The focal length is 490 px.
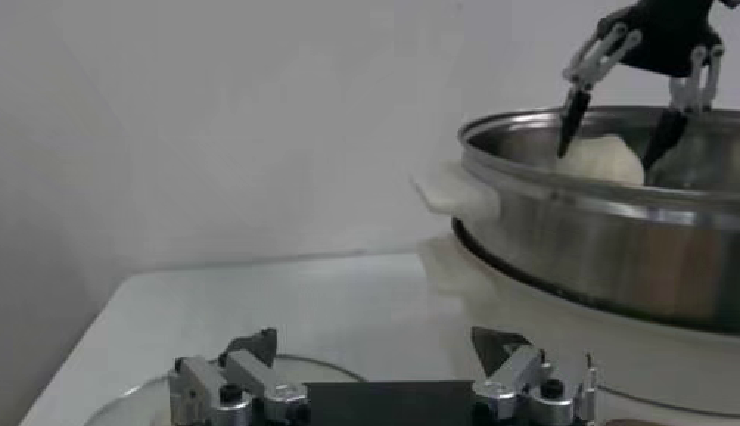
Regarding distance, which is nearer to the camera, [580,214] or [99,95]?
[580,214]

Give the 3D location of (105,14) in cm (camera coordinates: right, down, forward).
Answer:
(-31.5, -23.6, 56.5)

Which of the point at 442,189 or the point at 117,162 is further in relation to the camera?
the point at 117,162

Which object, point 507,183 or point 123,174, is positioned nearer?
point 507,183

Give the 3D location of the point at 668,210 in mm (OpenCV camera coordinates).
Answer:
(147, -1, 245)

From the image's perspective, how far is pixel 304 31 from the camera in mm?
601

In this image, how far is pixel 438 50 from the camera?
630 millimetres

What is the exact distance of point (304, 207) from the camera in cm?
67.0

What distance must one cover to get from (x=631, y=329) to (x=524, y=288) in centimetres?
6.0

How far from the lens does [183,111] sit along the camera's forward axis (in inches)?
24.04

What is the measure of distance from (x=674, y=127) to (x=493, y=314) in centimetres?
27.3

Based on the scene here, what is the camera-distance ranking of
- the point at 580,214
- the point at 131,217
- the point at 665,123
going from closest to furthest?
the point at 580,214
the point at 665,123
the point at 131,217

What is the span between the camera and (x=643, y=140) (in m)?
0.47

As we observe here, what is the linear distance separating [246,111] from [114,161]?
186 mm

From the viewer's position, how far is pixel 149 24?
0.57 metres

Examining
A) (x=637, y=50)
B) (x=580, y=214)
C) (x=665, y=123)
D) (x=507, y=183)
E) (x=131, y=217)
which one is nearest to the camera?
(x=580, y=214)

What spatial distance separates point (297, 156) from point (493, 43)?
0.29m

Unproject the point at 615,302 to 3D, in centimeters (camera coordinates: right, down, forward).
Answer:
(13.2, 4.9, 26.7)

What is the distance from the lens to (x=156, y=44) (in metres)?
0.58

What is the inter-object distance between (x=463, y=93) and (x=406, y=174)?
130 millimetres

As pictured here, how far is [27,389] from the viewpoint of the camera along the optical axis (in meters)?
0.70

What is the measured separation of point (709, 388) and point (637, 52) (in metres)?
0.26

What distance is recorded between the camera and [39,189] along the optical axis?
0.62 meters
